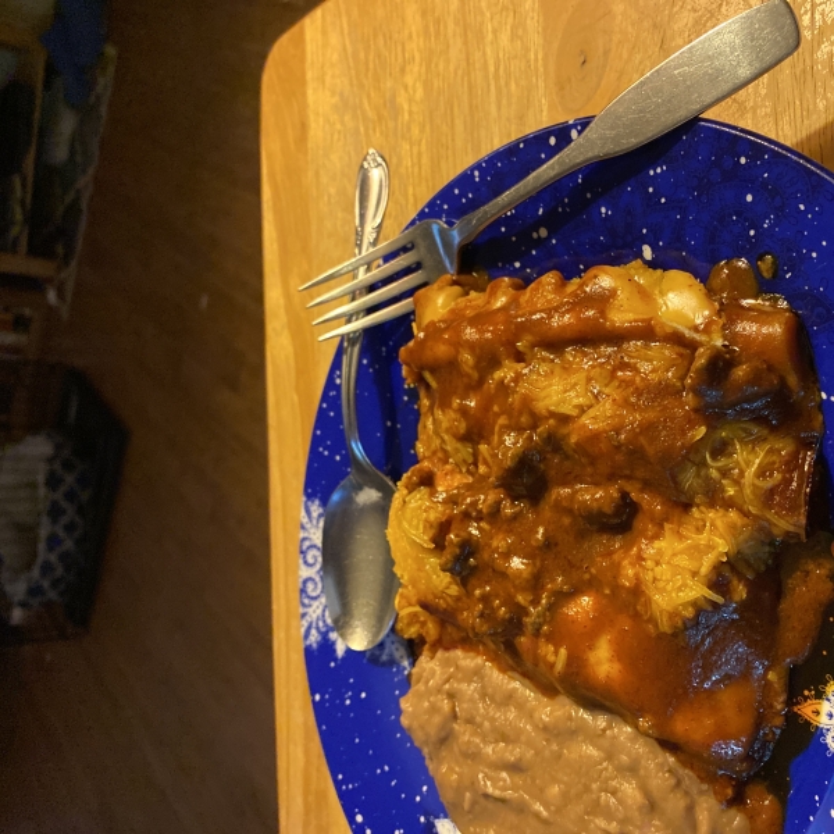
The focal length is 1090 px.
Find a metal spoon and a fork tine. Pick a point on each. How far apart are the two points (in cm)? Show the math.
Metal spoon: at (363, 483), depth ≈ 36.1 cm
Fork tine: at (375, 296), depth ≈ 34.6 cm
Gap in the image plane ≈ 6.0 cm
Depth gap = 36.1 − 34.6 = 1.5 cm
Straight-line distance = √(gap in the image plane² + depth gap²) = √(6.0² + 1.5²) = 6.2 cm
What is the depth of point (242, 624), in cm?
43.5
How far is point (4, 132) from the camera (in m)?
0.475
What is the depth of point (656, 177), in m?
0.289
